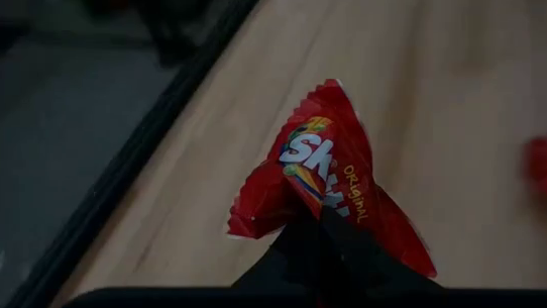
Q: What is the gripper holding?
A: a red Skittles packet
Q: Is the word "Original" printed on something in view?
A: yes
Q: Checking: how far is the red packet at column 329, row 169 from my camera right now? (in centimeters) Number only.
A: 10.2
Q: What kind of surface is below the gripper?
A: a light wooden surface
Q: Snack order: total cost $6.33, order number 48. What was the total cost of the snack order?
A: The total cost of the snack order was $6.33.
